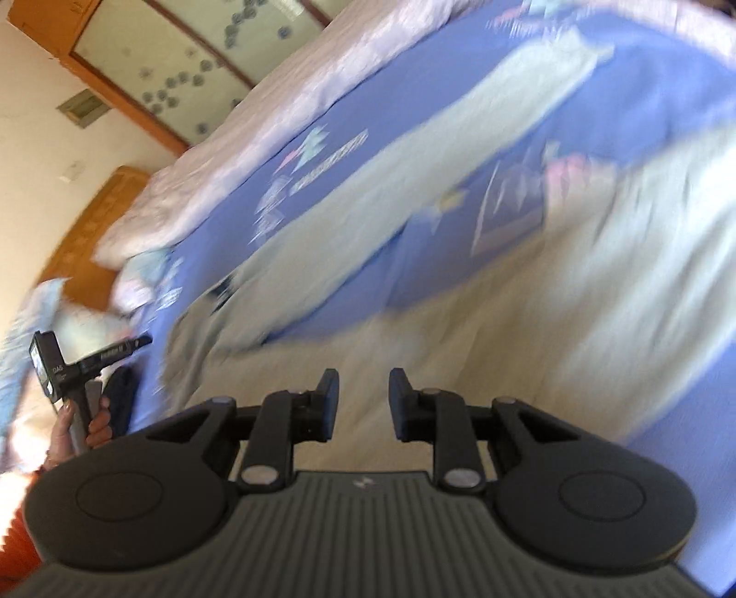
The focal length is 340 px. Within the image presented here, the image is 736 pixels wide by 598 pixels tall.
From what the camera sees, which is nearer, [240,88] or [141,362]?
[141,362]

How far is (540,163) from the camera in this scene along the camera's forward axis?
0.850 feet

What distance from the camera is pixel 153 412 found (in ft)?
1.75

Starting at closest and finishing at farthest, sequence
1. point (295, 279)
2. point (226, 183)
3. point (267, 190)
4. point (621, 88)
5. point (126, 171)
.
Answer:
1. point (621, 88)
2. point (295, 279)
3. point (267, 190)
4. point (226, 183)
5. point (126, 171)

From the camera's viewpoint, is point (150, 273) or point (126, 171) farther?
point (126, 171)

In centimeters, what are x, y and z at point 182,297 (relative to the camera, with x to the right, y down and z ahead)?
(-42.2, -0.6, 71.7)

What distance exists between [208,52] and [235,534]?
2.36 m

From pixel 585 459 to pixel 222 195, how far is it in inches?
40.44

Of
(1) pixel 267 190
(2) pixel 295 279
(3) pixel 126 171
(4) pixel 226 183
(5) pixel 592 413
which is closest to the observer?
(5) pixel 592 413

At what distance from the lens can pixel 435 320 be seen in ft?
0.82

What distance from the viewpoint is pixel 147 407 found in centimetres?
56.5

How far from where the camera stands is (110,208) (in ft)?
4.45

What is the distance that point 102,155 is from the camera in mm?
1469

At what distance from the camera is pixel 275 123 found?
2.515 feet

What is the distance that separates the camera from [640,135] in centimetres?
19.3

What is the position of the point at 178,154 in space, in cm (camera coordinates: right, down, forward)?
(-130.4, -101.6, 199.3)

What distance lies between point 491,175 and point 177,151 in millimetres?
2395

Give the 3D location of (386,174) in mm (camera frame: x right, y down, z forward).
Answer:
(26, -158, 412)

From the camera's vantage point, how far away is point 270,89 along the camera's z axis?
1.08 meters

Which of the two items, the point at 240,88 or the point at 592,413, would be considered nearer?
the point at 592,413

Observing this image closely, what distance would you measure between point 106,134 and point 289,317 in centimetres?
219.4

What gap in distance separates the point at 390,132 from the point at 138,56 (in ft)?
7.25

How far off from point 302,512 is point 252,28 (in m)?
2.28
